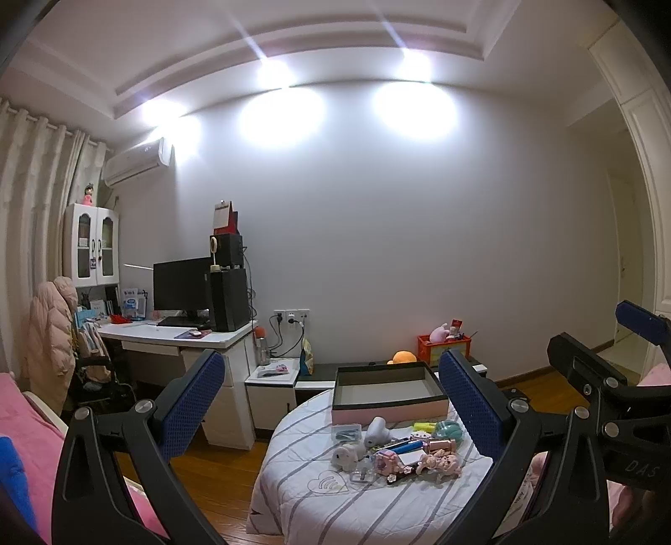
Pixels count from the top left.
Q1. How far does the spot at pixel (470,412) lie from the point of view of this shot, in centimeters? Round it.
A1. 8

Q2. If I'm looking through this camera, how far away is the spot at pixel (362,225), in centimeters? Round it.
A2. 168

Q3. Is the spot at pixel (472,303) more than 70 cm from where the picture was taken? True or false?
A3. true

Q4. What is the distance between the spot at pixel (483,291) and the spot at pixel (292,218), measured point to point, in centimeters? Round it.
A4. 146

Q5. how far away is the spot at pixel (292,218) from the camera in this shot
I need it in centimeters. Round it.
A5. 170

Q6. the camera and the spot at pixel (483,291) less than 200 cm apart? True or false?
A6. true

